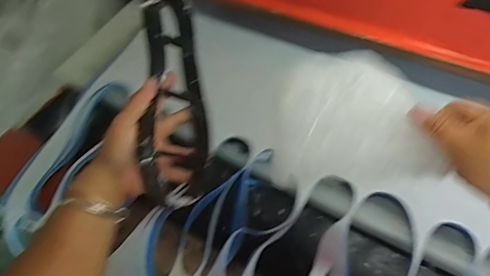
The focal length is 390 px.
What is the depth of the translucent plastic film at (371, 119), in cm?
38.5
